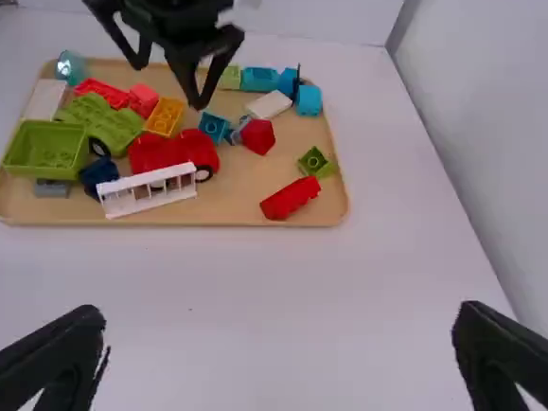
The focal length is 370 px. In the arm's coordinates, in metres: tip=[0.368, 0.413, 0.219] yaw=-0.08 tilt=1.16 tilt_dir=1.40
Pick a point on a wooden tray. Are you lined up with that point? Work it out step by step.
Wooden tray: at (239, 184)
Spot straight below the gripper: below the image
Gap right in the image: about 0.001 m
Gap up in the image: about 0.252 m
Image right, in the arm's axes = (cos(yaw), sin(yaw)) = (cos(-0.08), sin(-0.08)) = (0.997, -0.080)
Image up, in the arm's axes = (-sin(yaw), cos(yaw)) = (0.080, 0.997)
Move = gap right * image right + gap up * image up = 0.001 * (0.997, -0.080) + 0.252 * (0.080, 0.997) = (0.021, 0.251) m
Target = tip + move = (0.368, 0.413) + (0.021, 0.251) = (0.389, 0.664) m
Length of the move = sqrt(0.021^2 + 0.251^2) = 0.252 m
Lined up (within 0.02 m)? 0.252 >= 0.02, so no
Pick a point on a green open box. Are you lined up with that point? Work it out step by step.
Green open box: at (46, 147)
Spot straight below the gripper: below the image
Gap right in the image: about -0.210 m
Gap up in the image: about 0.254 m
Image right, in the arm's axes = (cos(yaw), sin(yaw)) = (cos(-0.08), sin(-0.08)) = (0.997, -0.080)
Image up, in the arm's axes = (-sin(yaw), cos(yaw)) = (0.080, 0.997)
Move = gap right * image right + gap up * image up = -0.210 * (0.997, -0.080) + 0.254 * (0.080, 0.997) = (-0.189, 0.270) m
Target = tip + move = (0.368, 0.413) + (-0.189, 0.270) = (0.179, 0.683) m
Length of the move = sqrt((-0.189)^2 + 0.270^2) = 0.330 m
Lined up (within 0.02 m)? 0.330 >= 0.02, so no
